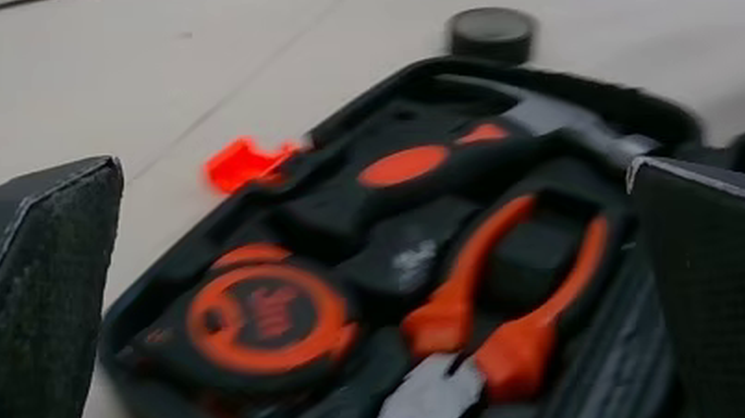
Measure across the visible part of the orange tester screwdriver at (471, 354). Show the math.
Physical size ≈ 4.7 cm
Endpoints: (405, 319), (538, 391)
Apparent size = sqrt((538 - 405)^2 + (391 - 319)^2) = 151 px
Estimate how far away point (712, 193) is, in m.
0.078
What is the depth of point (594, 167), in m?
0.303
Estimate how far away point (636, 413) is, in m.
0.194
